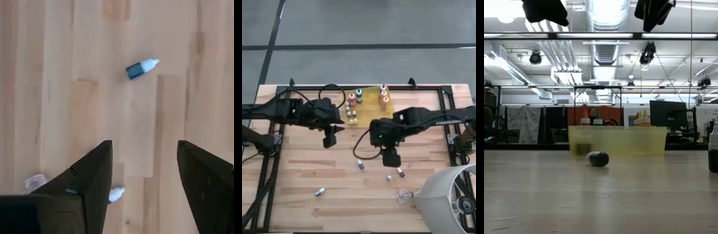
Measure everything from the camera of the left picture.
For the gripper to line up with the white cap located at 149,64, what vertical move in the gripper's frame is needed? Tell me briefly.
1.7 cm up.
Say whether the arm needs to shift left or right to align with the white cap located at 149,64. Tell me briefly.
Right.
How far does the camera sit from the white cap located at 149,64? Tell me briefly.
Approximately 30.3 cm.
